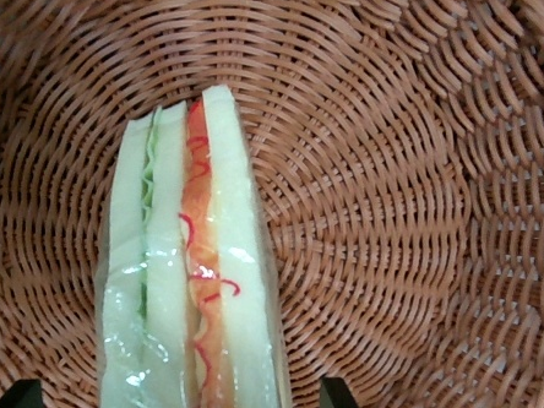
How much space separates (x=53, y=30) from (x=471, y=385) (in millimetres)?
230

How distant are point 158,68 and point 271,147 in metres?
0.06

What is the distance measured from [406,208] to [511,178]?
4.2 cm

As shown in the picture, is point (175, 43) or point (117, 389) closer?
point (117, 389)

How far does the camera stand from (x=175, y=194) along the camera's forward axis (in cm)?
15.9

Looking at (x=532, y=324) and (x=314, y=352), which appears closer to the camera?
(x=532, y=324)

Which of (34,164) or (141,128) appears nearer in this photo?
(141,128)

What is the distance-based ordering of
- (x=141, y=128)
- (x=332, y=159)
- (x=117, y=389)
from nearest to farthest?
(x=117, y=389) → (x=141, y=128) → (x=332, y=159)

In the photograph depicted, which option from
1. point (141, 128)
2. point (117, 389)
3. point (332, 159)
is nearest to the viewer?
point (117, 389)

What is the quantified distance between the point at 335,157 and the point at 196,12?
0.274 feet

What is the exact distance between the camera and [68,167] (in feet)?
0.68

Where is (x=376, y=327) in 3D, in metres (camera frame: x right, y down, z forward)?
(0.048, 0.057, 0.218)

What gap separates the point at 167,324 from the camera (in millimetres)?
132

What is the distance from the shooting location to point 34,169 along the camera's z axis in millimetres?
208

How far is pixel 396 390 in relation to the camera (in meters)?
0.22

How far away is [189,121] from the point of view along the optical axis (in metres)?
0.18

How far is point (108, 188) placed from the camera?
0.21 metres

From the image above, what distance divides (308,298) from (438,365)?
67mm

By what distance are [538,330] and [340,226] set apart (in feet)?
0.29

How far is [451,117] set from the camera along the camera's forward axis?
20.8 centimetres

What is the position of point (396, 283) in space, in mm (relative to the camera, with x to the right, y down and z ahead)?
(56, 36, 214)

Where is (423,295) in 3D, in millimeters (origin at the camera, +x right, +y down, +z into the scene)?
(68, 42, 217)

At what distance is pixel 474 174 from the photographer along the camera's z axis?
0.21m
